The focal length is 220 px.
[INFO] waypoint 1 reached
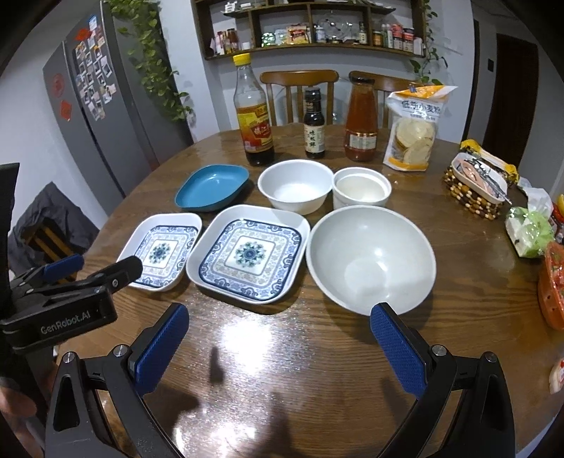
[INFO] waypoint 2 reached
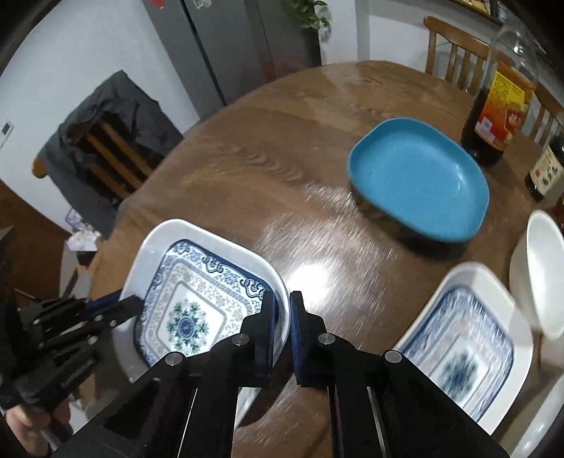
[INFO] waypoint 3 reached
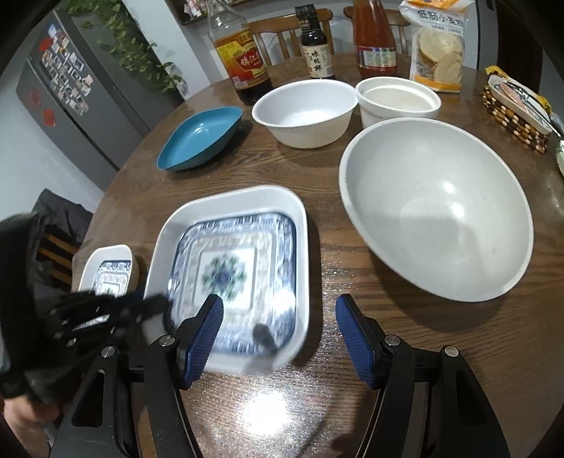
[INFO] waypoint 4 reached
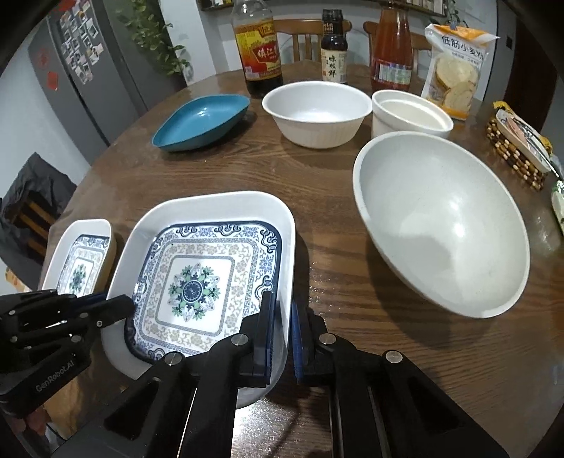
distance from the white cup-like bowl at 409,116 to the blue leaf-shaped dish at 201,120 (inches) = 11.3
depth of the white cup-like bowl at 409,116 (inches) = 7.1
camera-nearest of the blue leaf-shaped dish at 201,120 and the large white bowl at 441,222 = large white bowl
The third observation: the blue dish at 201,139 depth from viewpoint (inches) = 11.8
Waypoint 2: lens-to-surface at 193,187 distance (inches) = 8.8
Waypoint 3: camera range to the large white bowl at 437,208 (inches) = 5.7
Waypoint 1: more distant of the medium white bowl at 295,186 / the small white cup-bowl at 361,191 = medium white bowl
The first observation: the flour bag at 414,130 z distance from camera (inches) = 12.9
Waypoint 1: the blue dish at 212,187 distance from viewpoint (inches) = 16.2
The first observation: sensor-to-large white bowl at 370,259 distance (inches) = 10.2
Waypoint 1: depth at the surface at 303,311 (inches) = 9.3
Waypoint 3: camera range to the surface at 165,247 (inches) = 7.6
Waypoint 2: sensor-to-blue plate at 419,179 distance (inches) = 6.8
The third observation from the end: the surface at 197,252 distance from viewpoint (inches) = 6.6
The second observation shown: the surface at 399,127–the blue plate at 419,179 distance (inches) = 2.3
